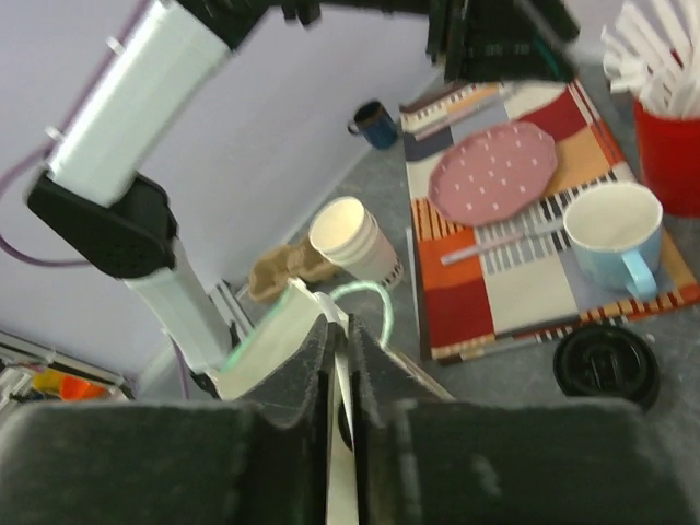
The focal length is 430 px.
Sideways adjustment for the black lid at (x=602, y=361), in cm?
Right by 24.8 centimetres

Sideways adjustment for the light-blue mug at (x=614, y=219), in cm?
Right by 28.8 centimetres

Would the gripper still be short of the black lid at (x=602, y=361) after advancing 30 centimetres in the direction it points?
No

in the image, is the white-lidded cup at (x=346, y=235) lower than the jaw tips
No

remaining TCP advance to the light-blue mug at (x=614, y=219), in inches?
~9.7 inches

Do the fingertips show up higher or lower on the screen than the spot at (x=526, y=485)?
Higher

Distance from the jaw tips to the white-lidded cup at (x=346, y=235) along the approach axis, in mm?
~326 millimetres

